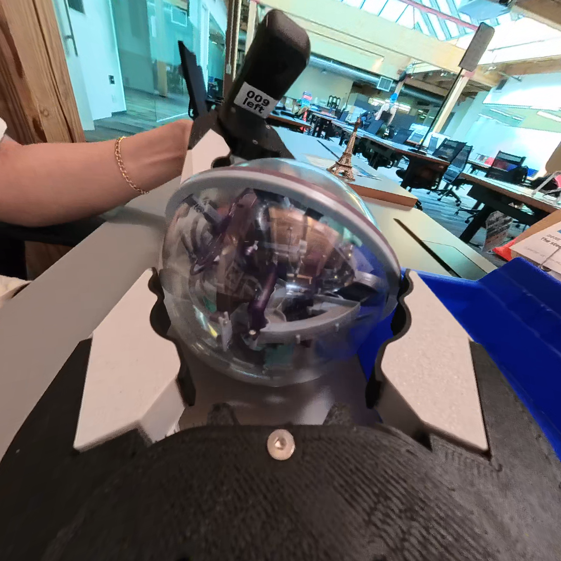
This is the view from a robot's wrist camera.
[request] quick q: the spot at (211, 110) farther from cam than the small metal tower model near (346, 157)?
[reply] nope
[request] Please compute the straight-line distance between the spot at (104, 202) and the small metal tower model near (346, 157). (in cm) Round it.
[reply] 72 centimeters
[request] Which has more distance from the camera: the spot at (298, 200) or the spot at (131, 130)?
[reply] the spot at (131, 130)
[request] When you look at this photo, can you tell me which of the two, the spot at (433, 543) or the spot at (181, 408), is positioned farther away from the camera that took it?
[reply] the spot at (181, 408)
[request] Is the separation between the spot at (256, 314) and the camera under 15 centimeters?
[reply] yep
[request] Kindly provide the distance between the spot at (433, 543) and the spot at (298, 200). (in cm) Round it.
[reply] 10 centimeters
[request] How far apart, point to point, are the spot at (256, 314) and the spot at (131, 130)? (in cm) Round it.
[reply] 481 centimeters
